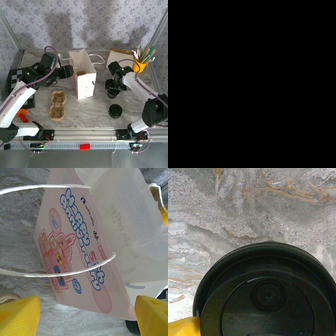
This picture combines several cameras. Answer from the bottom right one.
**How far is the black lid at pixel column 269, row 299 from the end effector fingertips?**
0.8 in

